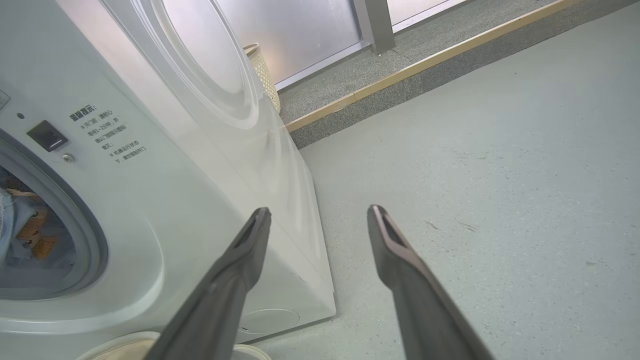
The washing machine at (x=190, y=175) is at a depth of nine inches.
In camera coordinates, the surface at (x=390, y=325) has a depth of seventeen inches.
For the surface at (x=100, y=35) versus the surface at (x=242, y=121), the deeper object is the surface at (x=242, y=121).
Of the surface at (x=151, y=167) and the surface at (x=333, y=95), nearest the camera position is the surface at (x=151, y=167).
Of the surface at (x=478, y=154) and the surface at (x=501, y=217), the lower depth value goes to the surface at (x=501, y=217).
